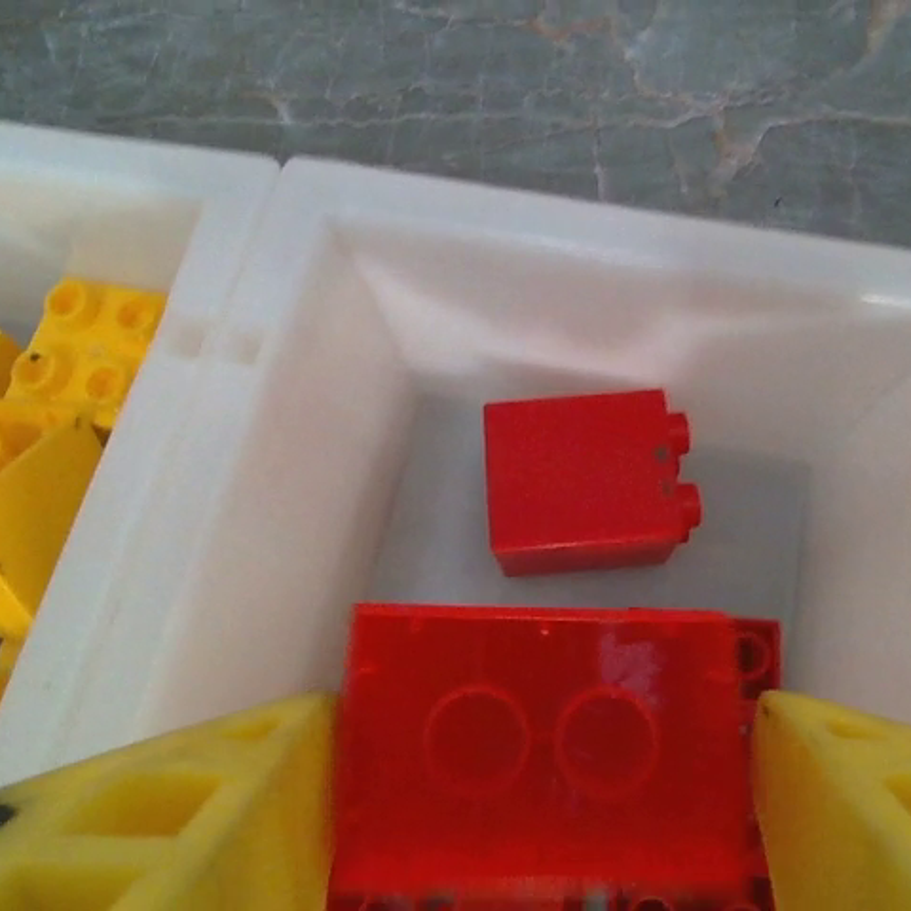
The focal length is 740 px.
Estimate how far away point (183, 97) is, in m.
0.23
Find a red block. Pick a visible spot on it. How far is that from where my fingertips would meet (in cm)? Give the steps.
Where the fingertips would meet: at (551, 728), depth ≈ 9.3 cm
Red block: at (585, 494), depth ≈ 14.8 cm
Ahead = object depth - fingertip depth = 14.8 - 9.3 = 5.5 cm
Right of the fingertips ≈ 0.7 cm
Down from the fingertips ≈ -2.6 cm
Total distance = √(ahead² + right² + down²) = √(5.5² + 0.7² + (-2.6)²) = 6.1 cm
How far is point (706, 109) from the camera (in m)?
0.22
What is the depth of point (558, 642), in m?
0.08
